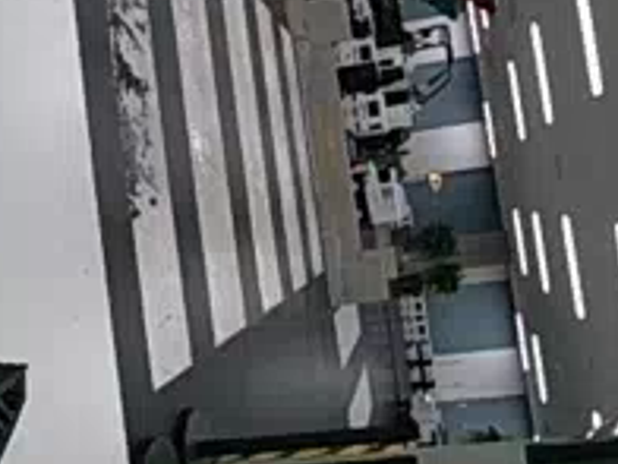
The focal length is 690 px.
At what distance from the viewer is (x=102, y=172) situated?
2.265 meters

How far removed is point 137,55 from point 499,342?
13234mm

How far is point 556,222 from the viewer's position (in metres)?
9.060

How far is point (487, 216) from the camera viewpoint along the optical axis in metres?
14.562

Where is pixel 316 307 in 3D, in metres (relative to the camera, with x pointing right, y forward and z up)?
(0.058, 5.897, -0.632)

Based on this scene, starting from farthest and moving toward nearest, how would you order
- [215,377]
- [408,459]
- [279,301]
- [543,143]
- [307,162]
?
[543,143], [307,162], [279,301], [215,377], [408,459]

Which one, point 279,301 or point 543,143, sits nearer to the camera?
point 279,301

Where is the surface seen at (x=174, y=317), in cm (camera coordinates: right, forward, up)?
(-54.0, 276.4, -33.8)

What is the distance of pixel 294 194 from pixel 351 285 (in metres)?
1.613

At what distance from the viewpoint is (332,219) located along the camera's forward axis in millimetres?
7007

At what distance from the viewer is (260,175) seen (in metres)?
4.482

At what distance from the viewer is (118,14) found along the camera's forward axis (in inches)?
99.85

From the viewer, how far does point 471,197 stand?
14591mm

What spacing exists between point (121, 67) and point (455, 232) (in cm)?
1281.7

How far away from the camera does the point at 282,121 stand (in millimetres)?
5451

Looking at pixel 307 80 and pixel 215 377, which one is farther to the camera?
pixel 307 80

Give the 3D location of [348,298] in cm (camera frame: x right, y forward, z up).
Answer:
(37.3, 677.7, -63.3)

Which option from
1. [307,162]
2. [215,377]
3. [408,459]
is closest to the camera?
[408,459]

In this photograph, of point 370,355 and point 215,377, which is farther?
point 370,355

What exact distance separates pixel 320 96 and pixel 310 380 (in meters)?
3.113

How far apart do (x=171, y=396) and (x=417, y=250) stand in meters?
12.689

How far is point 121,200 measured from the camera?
2391 mm

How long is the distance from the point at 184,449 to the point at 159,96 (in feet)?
4.648
